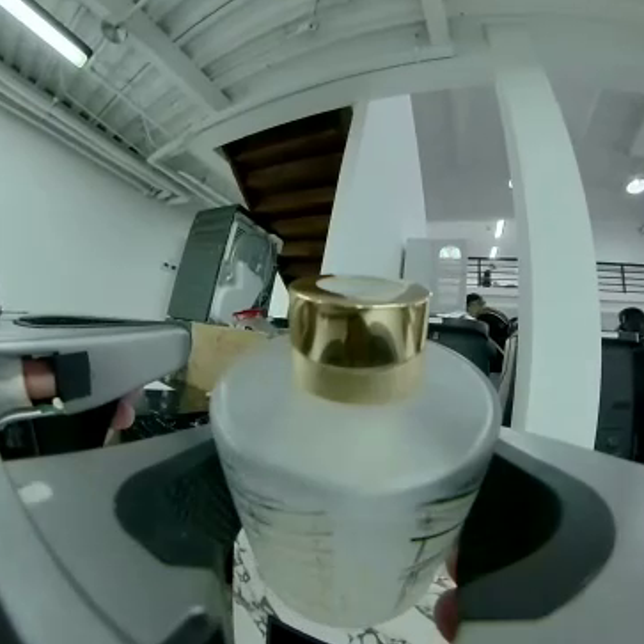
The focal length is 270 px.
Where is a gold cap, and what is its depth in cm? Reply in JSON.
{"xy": [355, 330], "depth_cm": 6.6}
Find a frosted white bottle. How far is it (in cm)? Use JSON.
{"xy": [355, 433], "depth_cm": 6.4}
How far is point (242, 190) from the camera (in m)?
2.356
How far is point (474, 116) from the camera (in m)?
4.103
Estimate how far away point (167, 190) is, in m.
2.537
